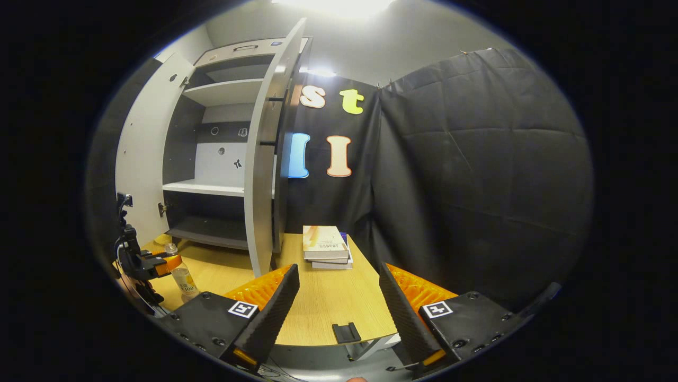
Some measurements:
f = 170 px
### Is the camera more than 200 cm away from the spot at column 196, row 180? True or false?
false

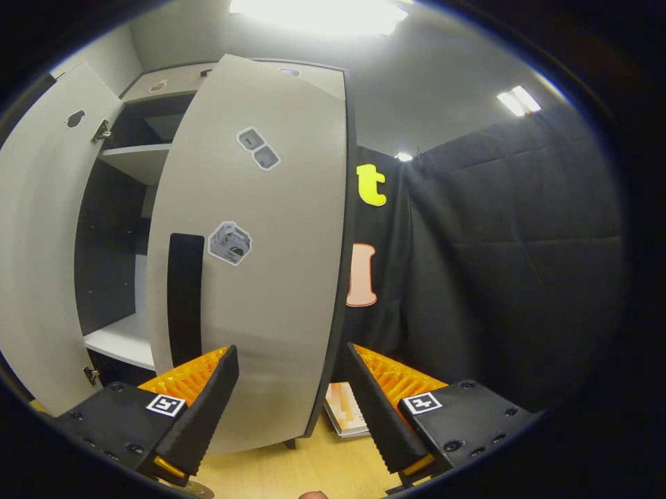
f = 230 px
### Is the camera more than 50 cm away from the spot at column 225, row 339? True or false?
false

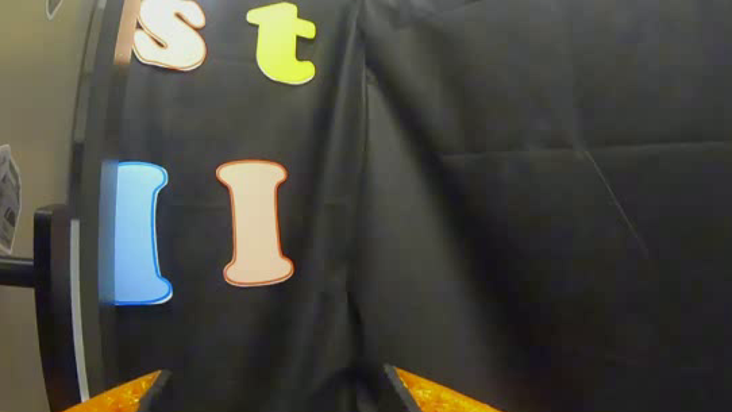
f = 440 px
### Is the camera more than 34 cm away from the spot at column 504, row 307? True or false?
true

